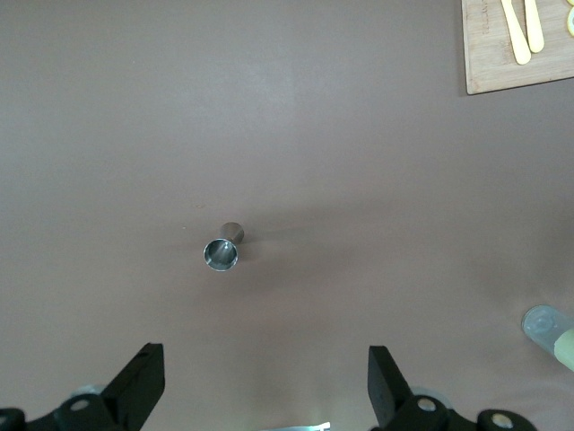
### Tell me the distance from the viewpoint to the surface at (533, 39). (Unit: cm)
53.0 centimetres

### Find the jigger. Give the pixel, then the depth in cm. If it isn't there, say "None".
(221, 251), 52.4 centimetres

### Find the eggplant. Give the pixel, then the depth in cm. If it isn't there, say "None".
None

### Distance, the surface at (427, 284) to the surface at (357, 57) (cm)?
41.4 centimetres

